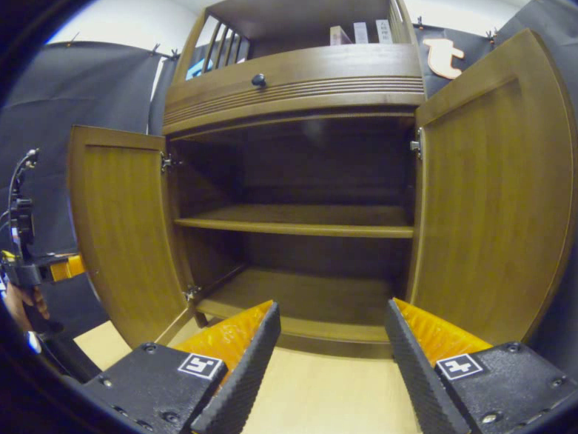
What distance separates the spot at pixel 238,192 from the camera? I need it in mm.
approximately 765 millimeters
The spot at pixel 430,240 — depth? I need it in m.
approximately 0.277 meters
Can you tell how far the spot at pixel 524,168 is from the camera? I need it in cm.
approximately 8.7 centimeters
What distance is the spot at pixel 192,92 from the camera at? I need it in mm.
approximately 409 millimeters
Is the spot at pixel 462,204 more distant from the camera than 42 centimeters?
no
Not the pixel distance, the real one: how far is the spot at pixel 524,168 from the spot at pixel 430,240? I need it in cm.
approximately 20.9 centimeters
